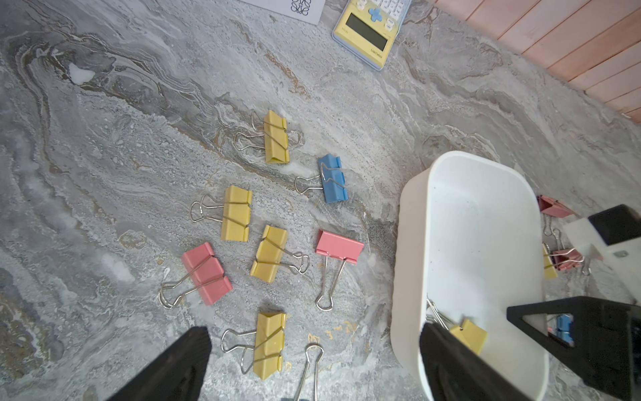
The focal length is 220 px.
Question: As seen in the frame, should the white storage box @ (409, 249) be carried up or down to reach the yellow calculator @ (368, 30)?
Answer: up

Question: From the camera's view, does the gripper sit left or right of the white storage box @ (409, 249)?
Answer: left

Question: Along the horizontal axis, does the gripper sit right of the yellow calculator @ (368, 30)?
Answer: no

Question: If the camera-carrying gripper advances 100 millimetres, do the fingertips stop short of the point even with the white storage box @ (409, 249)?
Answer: yes

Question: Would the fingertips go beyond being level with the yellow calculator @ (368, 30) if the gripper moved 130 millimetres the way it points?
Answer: no

